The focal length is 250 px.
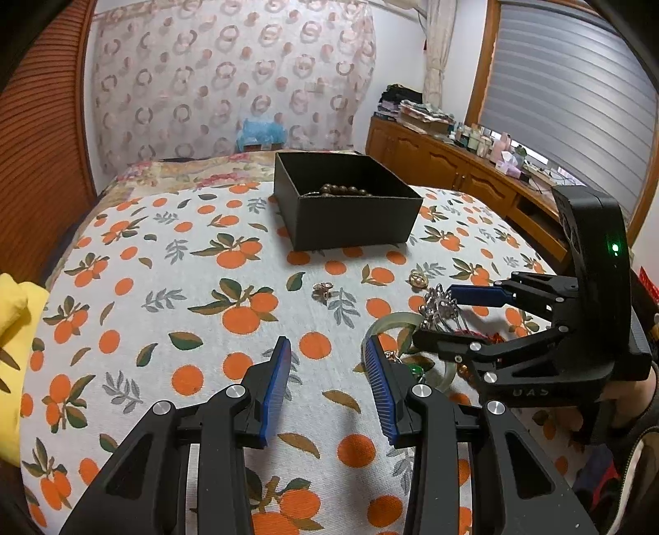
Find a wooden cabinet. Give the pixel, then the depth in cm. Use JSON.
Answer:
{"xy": [453, 173], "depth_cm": 136.1}

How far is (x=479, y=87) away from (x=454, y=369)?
2.20 meters

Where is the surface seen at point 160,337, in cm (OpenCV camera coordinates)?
(-11.9, 4.0, 14.6)

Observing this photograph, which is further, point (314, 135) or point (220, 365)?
point (314, 135)

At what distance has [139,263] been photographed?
0.19m

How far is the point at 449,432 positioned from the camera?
56 millimetres

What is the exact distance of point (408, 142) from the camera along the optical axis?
5.440 ft

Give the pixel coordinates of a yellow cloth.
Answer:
(12,305)

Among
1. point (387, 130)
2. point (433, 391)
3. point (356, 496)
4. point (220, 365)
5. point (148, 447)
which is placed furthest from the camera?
point (387, 130)

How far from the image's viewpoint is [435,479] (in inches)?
1.64

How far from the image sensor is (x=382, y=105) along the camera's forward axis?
6.063 ft

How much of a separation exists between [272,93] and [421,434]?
86.14 inches

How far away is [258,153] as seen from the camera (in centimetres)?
124.0

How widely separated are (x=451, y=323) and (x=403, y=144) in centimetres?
193.8

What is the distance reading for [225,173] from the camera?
41.44 inches

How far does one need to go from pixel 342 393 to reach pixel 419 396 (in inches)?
3.14

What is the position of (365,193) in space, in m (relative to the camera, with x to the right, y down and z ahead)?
(0.047, -0.115, 0.320)

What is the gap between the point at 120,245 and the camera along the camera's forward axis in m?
0.20

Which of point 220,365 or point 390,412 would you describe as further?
point 220,365
